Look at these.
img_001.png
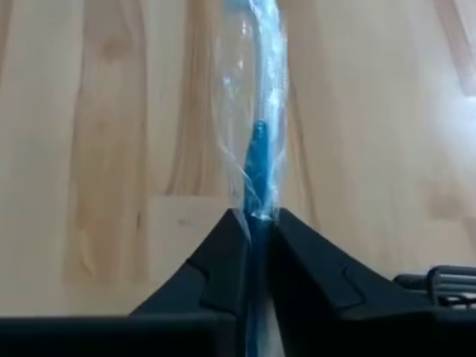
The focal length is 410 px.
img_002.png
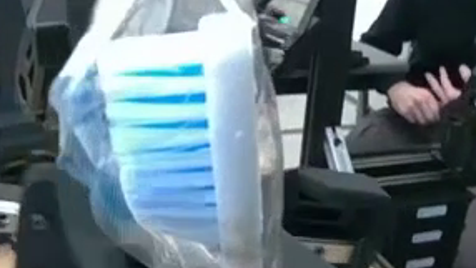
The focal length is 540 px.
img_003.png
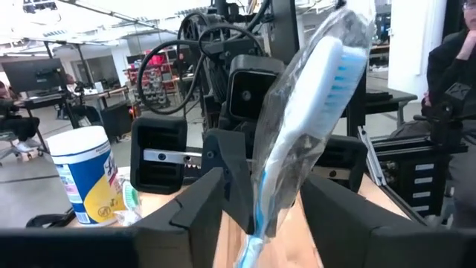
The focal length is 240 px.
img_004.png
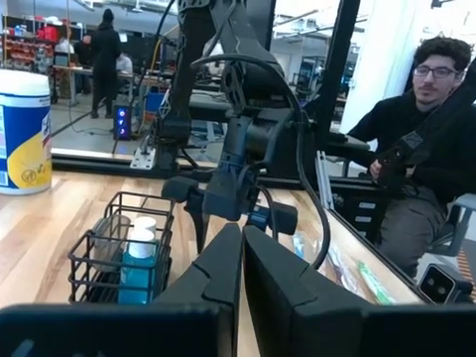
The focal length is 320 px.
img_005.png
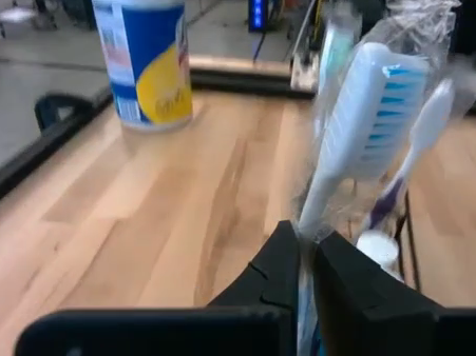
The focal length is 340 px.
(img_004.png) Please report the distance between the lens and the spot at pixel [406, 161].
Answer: It's 38.7 inches away.
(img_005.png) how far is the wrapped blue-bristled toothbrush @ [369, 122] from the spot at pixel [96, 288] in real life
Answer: Roughly 11.9 inches in a straight line.
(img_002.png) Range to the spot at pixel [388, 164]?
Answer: Maybe 35.0 inches.
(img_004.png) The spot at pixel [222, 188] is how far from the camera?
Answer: Depth: 15.8 inches.
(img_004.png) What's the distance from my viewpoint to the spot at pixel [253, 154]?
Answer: I'd say 15.5 inches.
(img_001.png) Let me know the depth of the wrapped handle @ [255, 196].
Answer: About 3.8 inches.
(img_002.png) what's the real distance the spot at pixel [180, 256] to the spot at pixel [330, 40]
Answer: It comes to 24.9 inches.
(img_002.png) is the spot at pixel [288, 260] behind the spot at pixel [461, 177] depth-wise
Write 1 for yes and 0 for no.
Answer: 0
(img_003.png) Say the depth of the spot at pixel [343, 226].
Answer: Depth: 2.8 inches.
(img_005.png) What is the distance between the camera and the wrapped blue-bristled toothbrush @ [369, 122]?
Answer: Maybe 3.2 inches.
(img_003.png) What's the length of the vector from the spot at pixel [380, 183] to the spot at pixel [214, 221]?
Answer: They're about 25.6 inches apart.
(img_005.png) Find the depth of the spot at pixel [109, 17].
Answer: Depth: 17.0 inches.
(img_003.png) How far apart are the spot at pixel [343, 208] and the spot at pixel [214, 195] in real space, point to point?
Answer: roughly 1.7 inches
